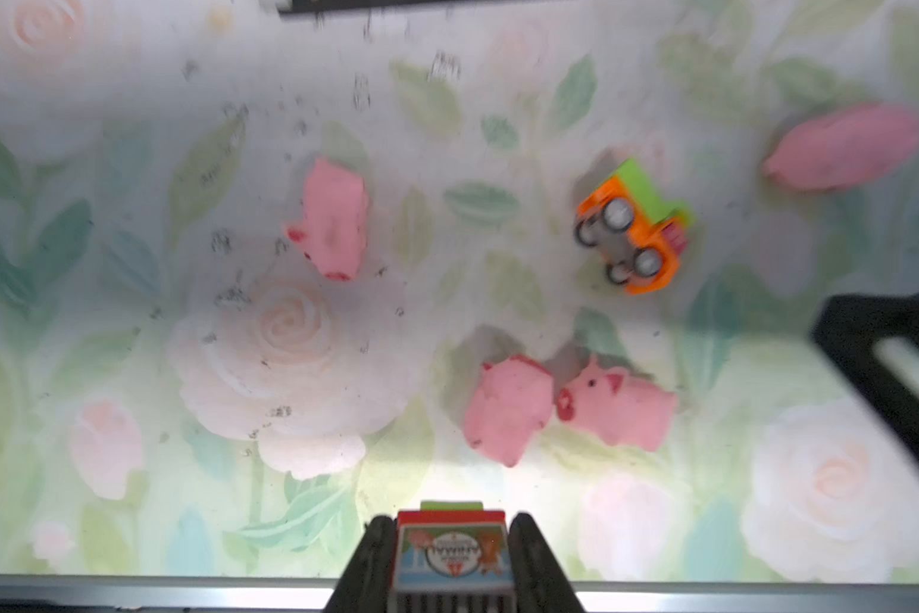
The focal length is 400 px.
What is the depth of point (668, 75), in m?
0.185
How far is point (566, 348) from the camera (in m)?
0.184
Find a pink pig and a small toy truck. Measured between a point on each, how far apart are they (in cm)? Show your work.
Pink pig: pixel (328, 234), depth ≈ 15.6 cm
Small toy truck: pixel (629, 224), depth ≈ 15.9 cm
Gap in the image plane ≈ 11.9 cm
Depth gap = 15.9 - 15.6 = 0.3 cm
Straight-line distance = sqrt(gap in the image plane^2 + depth gap^2) = sqrt(11.9^2 + 0.3^2) = 11.9 cm
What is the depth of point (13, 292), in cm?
17.9
